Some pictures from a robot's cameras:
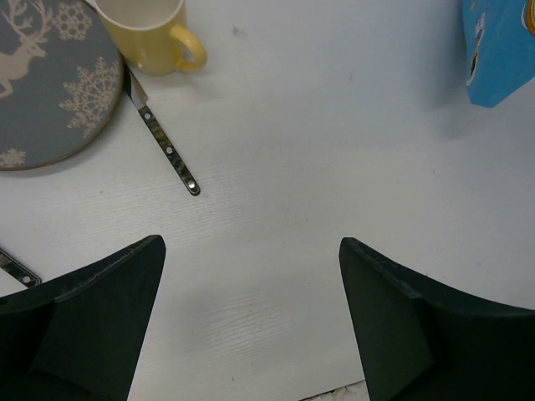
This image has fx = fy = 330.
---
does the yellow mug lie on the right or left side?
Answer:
left
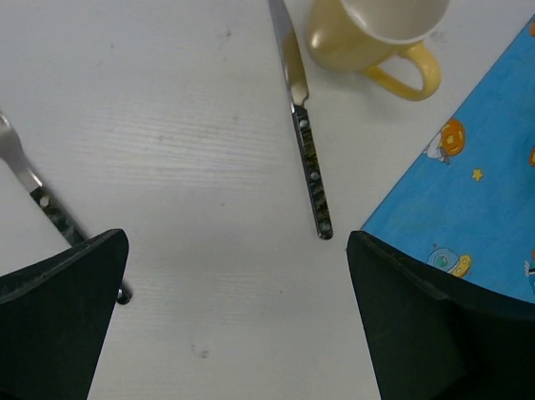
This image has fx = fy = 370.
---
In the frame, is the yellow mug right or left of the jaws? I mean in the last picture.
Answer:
right
